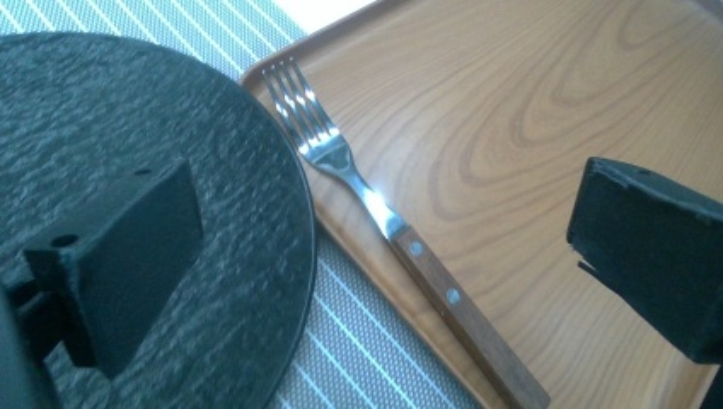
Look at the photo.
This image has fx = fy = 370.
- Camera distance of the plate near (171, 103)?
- 0.178 metres.
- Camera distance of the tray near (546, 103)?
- 0.235 metres.
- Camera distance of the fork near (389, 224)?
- 0.179 metres.
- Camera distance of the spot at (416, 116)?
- 0.215 metres.
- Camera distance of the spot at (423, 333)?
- 0.164 metres.
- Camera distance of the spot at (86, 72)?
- 0.174 metres.
